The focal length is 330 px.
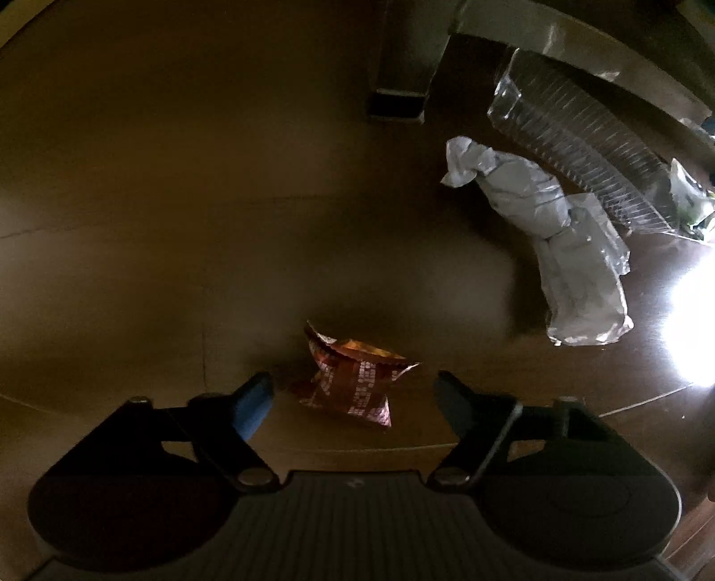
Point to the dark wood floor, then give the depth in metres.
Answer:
[179,224], 0.169 metres

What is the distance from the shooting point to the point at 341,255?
17.3 cm

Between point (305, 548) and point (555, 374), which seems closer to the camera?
point (305, 548)

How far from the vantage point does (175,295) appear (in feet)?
0.55

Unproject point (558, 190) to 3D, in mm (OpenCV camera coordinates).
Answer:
(108, -57, 147)

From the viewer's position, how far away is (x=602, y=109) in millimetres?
162

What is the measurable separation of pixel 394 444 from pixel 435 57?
208 mm

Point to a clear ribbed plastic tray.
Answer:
[571,138]

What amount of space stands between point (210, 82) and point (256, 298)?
0.491 feet

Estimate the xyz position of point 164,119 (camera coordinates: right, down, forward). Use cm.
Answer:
(-12.4, -11.7, 17.0)

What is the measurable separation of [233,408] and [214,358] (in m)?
0.09

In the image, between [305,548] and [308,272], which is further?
[308,272]

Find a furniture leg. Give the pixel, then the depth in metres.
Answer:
(402, 67), 0.142 metres

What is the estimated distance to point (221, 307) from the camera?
0.17m

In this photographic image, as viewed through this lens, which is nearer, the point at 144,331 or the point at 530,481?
the point at 530,481

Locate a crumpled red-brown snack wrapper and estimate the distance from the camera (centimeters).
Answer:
(353, 379), 16.7 centimeters

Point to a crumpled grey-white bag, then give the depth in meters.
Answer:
(558,232), 0.153 meters

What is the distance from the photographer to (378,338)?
0.17 metres

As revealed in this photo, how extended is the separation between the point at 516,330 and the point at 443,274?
2.26 inches

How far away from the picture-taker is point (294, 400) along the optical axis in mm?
170

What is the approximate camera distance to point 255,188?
0.563 feet

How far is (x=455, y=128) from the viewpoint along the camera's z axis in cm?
18.0
